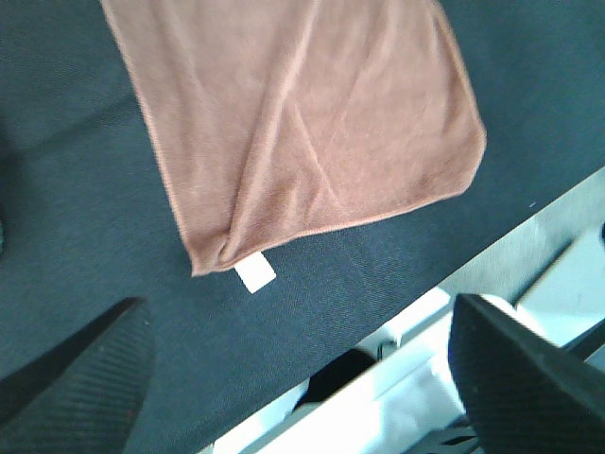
> Tell me if pixel 272,131 is farther away than pixel 102,347.
(A) Yes
(B) No
(A)
> What's the 3D distance pixel 182,289 to pixel 102,347?
(A) 33 centimetres
(B) 11 centimetres
(C) 6 centimetres
(D) 19 centimetres
(A)
> How far does pixel 182,289 lie from the point of view of this shot?
(A) 41 centimetres
(B) 25 centimetres
(A)
> Give me the depth of pixel 277,360.
(A) 22 centimetres
(B) 43 centimetres
(B)
> Could you tell me how far apart pixel 240,258 and pixel 174,426 really are?
(A) 32 centimetres
(B) 7 centimetres
(C) 15 centimetres
(C)
> Please tell me the depth of pixel 240,258 as seen from the camera.
(A) 41 centimetres
(B) 68 centimetres
(A)
> Check whether pixel 174,426 lies at a greater depth than pixel 454,20.
(A) No
(B) Yes
(A)
